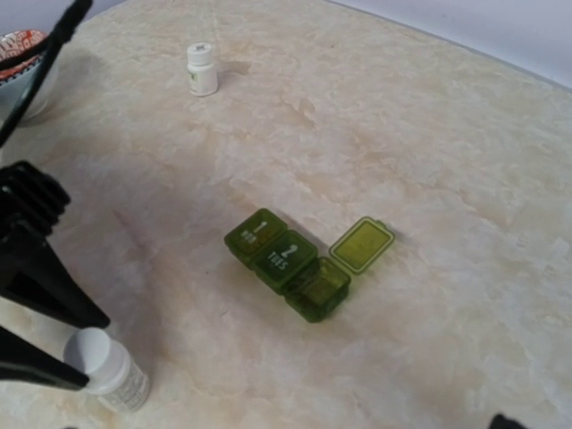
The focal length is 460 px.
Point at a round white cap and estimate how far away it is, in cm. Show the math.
Location: (199, 53)
Endpoints: (188, 54), (212, 54)
Size in pixels = 212 - 188 = 24 px
Actual size ≈ 2.4 cm
Distance = focal length × actual size / size in pixels = 460 × 2.4 / 24 = 46.0 cm
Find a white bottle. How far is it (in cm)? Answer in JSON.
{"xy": [120, 384], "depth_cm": 23.8}
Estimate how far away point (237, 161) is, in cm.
40.1
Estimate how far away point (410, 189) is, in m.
0.359
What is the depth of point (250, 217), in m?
0.324
